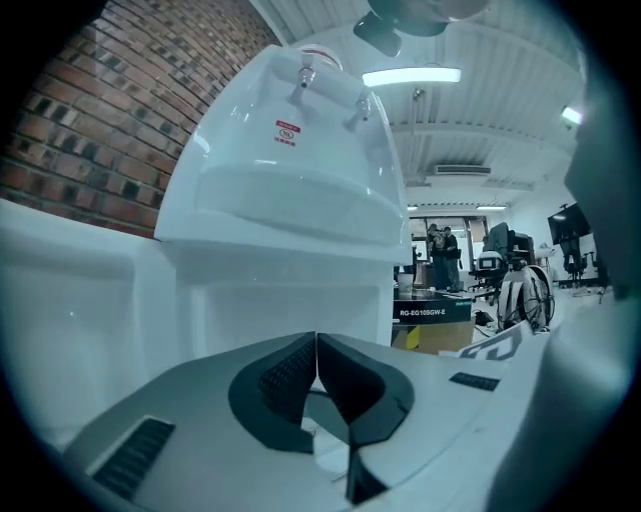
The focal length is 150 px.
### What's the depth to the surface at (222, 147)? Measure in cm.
About 10.7 cm.

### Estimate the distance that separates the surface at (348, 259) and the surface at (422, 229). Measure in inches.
Looks like 225.4 in.

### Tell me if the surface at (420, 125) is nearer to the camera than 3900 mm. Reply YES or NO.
YES

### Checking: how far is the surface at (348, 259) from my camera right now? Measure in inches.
Maybe 5.6 in.

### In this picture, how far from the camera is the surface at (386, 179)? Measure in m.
The camera is 0.225 m from the surface at (386, 179).

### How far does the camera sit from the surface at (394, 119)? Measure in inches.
72.8 in, roughly.

